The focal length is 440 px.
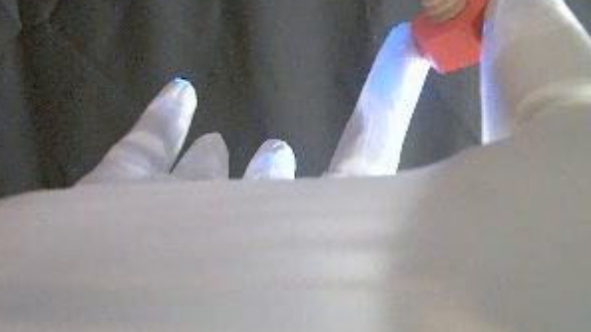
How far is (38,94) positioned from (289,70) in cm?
30.6

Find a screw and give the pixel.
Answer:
(442, 0)

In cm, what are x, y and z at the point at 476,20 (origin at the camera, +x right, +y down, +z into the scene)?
(5.0, -3.7, 12.3)

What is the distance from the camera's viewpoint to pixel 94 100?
53.4cm

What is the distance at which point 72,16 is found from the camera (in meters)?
0.502

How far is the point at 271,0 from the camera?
537mm

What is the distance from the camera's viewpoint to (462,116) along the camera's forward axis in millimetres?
643

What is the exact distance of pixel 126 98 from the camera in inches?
21.23

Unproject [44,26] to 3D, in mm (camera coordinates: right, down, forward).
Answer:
(-290, -149, 500)

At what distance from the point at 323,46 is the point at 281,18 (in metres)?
0.064

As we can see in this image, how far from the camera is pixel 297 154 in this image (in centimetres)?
60.2

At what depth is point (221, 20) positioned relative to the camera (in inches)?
20.93

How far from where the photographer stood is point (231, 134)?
1.885ft

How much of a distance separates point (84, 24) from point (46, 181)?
0.191 meters
